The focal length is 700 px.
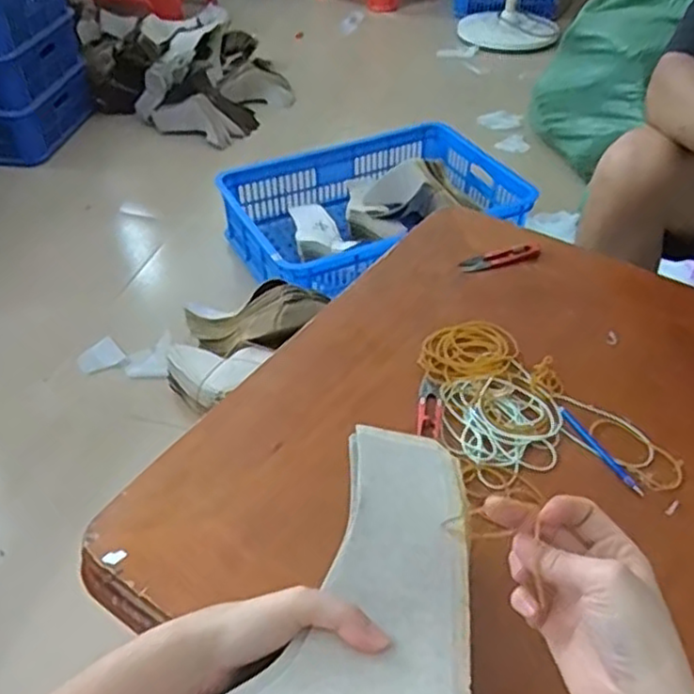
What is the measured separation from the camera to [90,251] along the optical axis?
1659 millimetres

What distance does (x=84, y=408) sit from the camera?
4.056ft

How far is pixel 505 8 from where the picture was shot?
2515mm

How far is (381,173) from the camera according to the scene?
1.67 meters

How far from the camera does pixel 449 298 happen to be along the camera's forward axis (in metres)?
0.76

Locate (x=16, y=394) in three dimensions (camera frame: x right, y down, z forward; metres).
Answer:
(-0.590, 0.085, 1.256)

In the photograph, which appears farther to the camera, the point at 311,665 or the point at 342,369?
the point at 342,369

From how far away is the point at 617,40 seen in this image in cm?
159.9

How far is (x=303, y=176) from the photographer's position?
1.60 m

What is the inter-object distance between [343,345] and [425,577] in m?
0.32

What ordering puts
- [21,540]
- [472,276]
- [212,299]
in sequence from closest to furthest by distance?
1. [472,276]
2. [21,540]
3. [212,299]

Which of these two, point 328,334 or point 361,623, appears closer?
point 361,623

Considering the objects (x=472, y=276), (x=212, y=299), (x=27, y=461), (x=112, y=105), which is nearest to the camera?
(x=472, y=276)

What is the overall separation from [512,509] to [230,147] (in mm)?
1687

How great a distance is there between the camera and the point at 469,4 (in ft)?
8.63

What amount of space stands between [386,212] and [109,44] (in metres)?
1.11

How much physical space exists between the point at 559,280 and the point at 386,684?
533 millimetres

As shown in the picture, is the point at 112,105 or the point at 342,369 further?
the point at 112,105

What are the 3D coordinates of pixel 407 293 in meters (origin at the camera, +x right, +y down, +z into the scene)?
(0.066, -0.058, 0.766)

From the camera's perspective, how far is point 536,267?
31.88 inches

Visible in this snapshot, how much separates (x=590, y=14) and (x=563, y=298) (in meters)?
1.20

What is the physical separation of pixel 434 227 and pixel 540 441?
13.36 inches

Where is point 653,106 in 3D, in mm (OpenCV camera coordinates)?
(378, -296, 868)
